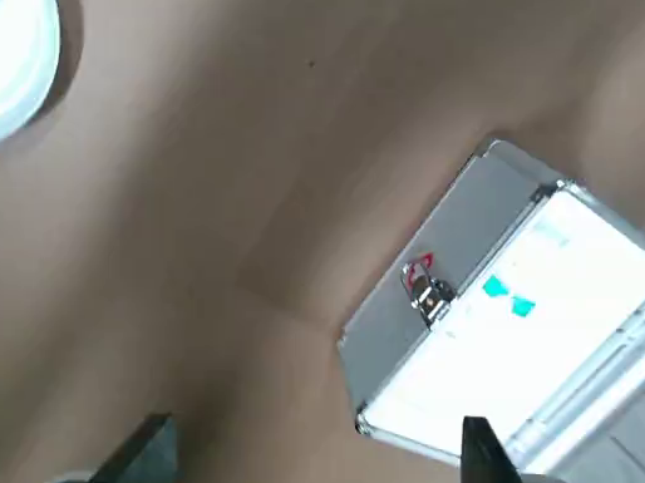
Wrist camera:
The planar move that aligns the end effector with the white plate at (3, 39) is 22.2 centimetres to the left and 17.8 centimetres up.
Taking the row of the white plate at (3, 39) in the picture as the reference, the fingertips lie below it.
